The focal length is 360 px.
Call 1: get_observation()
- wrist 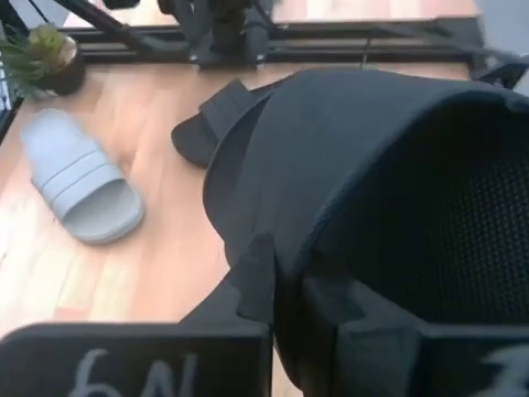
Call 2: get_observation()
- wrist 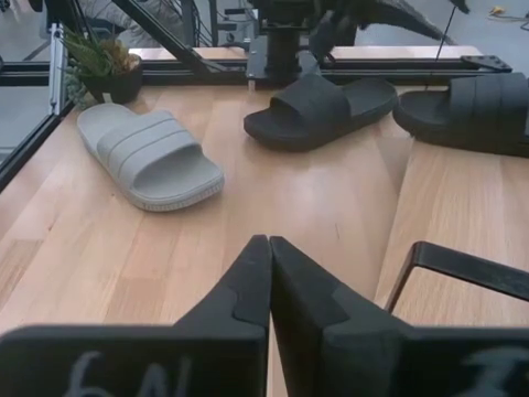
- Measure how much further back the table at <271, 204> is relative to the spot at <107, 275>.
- 7.7cm.
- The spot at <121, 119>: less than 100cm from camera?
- Yes.
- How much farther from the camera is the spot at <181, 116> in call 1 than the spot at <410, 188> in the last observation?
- 17.4cm.
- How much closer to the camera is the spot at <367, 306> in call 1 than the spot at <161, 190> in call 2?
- 31.6cm.
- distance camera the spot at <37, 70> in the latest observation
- 64.5cm.
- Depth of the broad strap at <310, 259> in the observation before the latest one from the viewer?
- 8.5cm.
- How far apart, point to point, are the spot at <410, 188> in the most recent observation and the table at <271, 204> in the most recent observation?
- 14.2cm.
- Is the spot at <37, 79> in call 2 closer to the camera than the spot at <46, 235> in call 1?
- No.
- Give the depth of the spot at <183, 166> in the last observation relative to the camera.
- 40.2cm.
